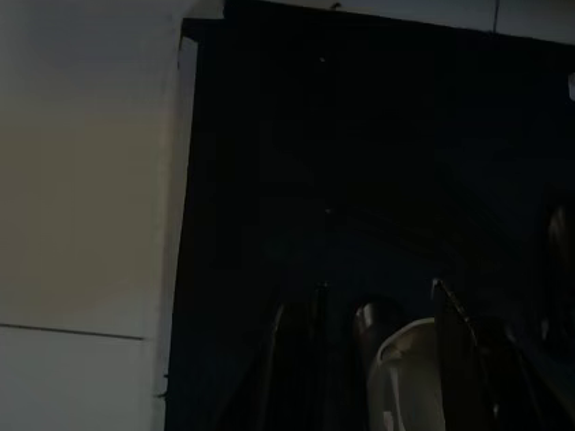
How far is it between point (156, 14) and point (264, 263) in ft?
0.982

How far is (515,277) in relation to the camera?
2.016 feet

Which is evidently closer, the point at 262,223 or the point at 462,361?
the point at 462,361

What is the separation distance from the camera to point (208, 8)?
0.640 m

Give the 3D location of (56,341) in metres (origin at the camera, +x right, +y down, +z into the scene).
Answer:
(-0.261, 0.144, 0.660)

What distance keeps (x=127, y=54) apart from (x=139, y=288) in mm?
260

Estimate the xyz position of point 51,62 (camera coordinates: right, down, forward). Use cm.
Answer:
(-25.6, -16.7, 65.1)

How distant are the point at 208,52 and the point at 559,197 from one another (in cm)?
43.0

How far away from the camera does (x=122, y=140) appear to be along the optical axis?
64.9 centimetres

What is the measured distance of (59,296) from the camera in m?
0.659

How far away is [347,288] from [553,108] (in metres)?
0.314

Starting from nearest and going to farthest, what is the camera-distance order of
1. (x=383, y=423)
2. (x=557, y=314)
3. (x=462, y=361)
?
(x=462, y=361) → (x=383, y=423) → (x=557, y=314)

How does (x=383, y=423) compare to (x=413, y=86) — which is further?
(x=413, y=86)

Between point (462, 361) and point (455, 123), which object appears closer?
point (462, 361)

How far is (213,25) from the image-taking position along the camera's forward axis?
639 millimetres

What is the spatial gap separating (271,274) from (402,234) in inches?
6.13

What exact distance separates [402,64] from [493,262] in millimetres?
247

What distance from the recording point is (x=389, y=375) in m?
0.372

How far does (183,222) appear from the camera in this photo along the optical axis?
64.5 cm

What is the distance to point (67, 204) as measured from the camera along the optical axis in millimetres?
655

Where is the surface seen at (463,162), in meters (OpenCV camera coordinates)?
(0.201, -0.061, 0.620)

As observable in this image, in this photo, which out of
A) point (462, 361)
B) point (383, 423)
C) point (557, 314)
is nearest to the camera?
point (462, 361)

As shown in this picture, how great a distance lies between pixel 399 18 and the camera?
24.65 inches
